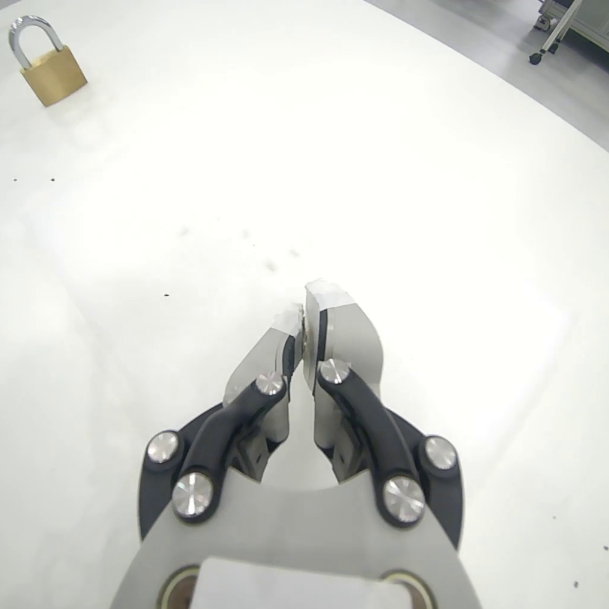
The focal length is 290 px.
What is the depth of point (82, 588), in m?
0.117
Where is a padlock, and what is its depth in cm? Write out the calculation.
Pixel: (51, 76)
Edge pixels: (18, 18), (67, 96)
Span in pixels = √((67 - 18)² + (96 - 18)²) = 92 px
Real span ≈ 6.5 cm
Depth = focal length · real span / span in pixels = 290 · 6.5 / 92 = 20.5 cm
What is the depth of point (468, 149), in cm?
24.2
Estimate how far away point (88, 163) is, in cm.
21.5
